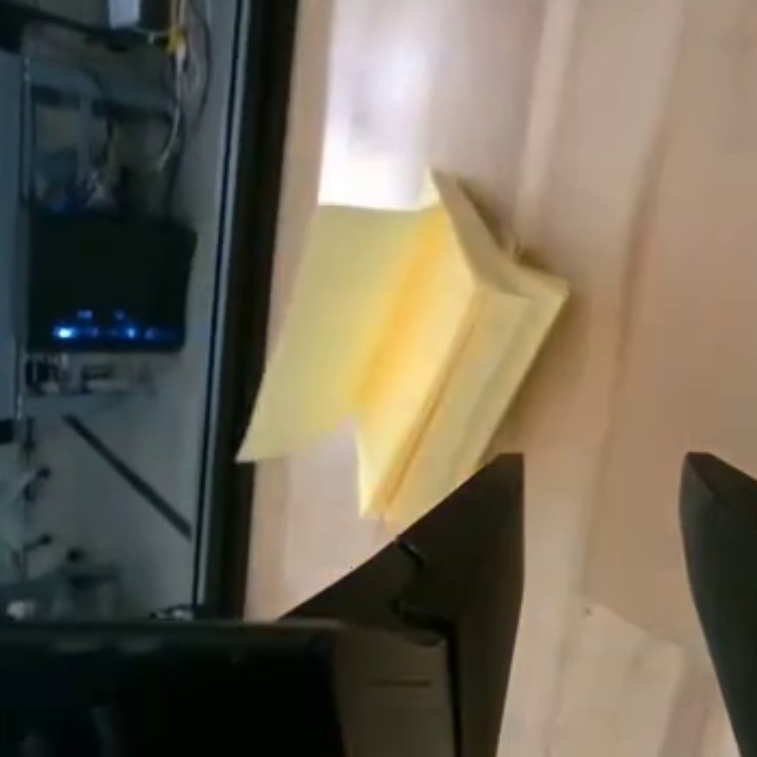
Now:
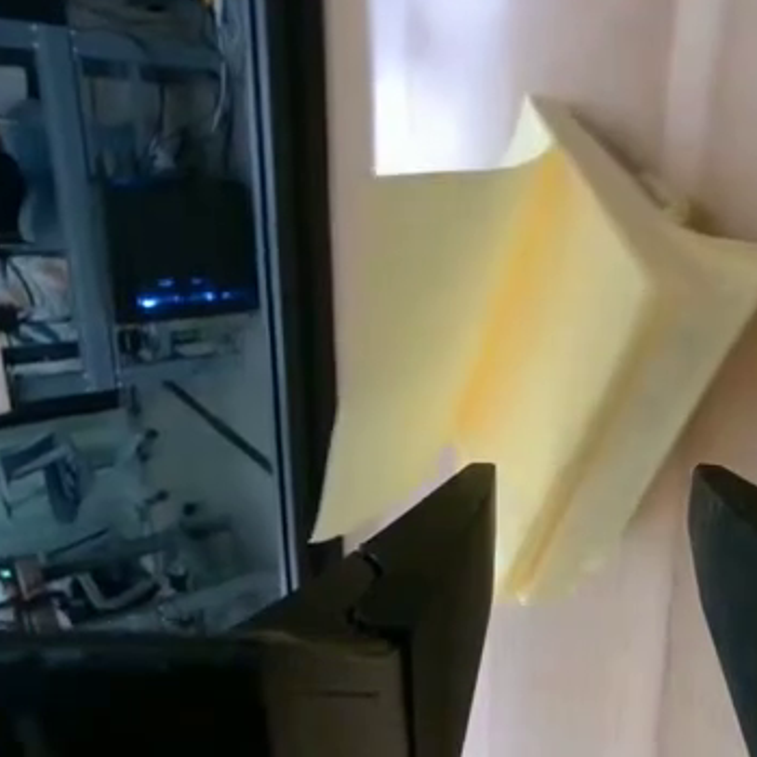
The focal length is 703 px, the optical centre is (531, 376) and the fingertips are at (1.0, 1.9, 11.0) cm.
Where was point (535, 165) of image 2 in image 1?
[425, 212]
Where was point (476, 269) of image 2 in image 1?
[383, 279]
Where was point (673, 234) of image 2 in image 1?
[503, 261]
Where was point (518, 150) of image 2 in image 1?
[421, 200]
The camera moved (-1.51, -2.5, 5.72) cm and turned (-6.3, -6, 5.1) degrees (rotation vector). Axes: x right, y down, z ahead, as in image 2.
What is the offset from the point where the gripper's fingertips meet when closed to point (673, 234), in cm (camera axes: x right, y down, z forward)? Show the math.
Match in image 1: (503, 261)
Lens distortion: small
Without the rotation = (503, 261) rotated by (6.3, 6, -5.1) degrees = (563, 180)
Parallax in x = 563 - 673 = -110 px
Pixels from centre = 563 - 531 = 32 px
Depth = (focal length × move right - pixels from centre × move ahead) / parallax = (703 × (-1.51) - 32 × 5.72) / (-110) = (-1061.53 - 183.04) / (-110) = -1244.57 / (-110) = 11.3 cm
Right of the camera = (x - centre x) × depth / focal length = (673 - 531) × 11.3 / 703 = 2.3 cm
Down from the camera = (y - centre y) × depth / focal length = (234 - 376) × 11.3 / 703 = -2.3 cm
Offset = (right, down, depth) - fingertips = (2.3, -2.3, 11.3) - (1.0, 1.9, 11.0) = (1.3, -4.2, 0.3) cm
Between the fingers? no
